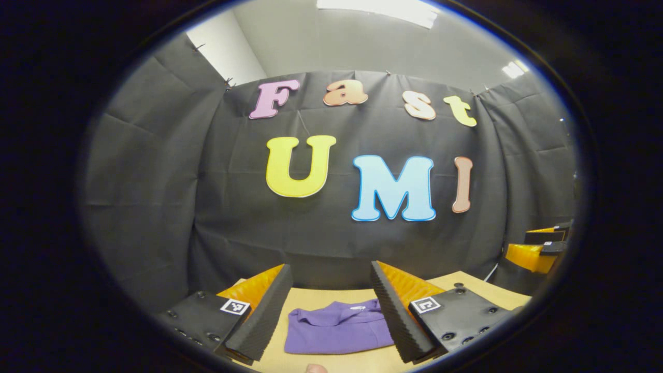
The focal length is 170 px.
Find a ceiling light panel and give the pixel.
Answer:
(378, 8)

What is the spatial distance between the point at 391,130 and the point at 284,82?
0.927m

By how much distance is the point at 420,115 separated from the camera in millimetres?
781

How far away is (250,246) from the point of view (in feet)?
2.407

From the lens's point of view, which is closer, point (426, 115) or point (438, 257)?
point (438, 257)

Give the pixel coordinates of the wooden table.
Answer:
[466, 283]

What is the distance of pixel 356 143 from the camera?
0.801 m

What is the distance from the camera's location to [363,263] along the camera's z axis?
26.62 inches

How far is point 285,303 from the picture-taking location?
50.3 centimetres

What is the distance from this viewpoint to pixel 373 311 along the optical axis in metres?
0.465

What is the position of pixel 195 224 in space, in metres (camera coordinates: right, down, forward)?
(-0.876, 0.245, 0.780)

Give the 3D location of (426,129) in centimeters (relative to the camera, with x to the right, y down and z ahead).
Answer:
(53.4, -38.6, 75.7)

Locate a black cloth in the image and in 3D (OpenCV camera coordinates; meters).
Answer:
[233,207], at (-0.529, 0.104, 0.783)

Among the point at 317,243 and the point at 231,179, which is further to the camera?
the point at 231,179

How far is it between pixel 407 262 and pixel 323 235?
0.433 meters

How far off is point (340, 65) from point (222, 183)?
2.124 meters

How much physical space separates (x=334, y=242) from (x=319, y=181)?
0.323 m

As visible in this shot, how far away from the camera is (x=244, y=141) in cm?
87.4

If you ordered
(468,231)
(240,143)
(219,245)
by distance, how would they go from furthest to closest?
(240,143) → (219,245) → (468,231)

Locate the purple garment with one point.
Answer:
(339, 326)

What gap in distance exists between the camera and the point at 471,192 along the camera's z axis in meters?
0.668
